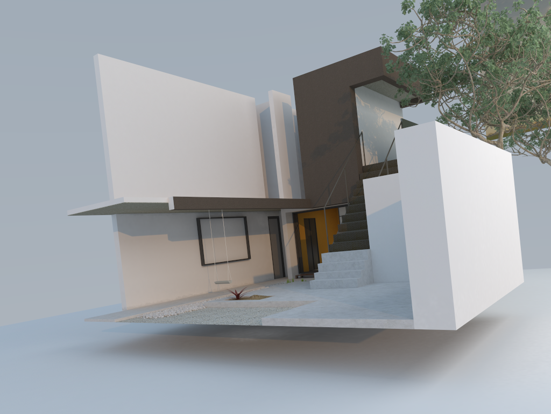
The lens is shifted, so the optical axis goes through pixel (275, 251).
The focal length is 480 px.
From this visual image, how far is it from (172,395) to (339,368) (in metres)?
2.29

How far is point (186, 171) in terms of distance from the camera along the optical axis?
12550mm

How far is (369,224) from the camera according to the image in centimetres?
1026

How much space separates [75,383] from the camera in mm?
7397

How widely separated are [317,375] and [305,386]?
0.46 m

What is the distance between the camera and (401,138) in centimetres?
555

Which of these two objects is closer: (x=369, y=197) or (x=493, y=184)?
(x=493, y=184)

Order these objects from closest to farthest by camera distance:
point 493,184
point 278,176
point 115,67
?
1. point 493,184
2. point 115,67
3. point 278,176

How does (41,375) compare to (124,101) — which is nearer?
(41,375)

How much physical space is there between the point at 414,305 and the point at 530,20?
7.10 meters

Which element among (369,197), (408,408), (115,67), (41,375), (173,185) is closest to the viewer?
(408,408)

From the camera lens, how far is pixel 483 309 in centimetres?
633

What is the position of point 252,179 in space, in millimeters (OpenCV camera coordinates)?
(-725, -2231, 14705)

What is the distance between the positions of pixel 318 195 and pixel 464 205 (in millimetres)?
7637

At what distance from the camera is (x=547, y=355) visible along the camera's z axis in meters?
6.19

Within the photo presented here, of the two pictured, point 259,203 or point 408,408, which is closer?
point 408,408

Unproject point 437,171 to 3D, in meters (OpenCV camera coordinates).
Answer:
(1.82, -0.90, 5.34)

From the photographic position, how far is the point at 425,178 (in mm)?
5425

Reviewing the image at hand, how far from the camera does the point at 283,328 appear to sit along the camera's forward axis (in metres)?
10.2

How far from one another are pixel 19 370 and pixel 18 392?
1.77 m

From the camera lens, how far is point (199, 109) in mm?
13103

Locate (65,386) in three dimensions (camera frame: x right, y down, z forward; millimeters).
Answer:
(-3205, 2058, 7265)

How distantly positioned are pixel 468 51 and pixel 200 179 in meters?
7.14
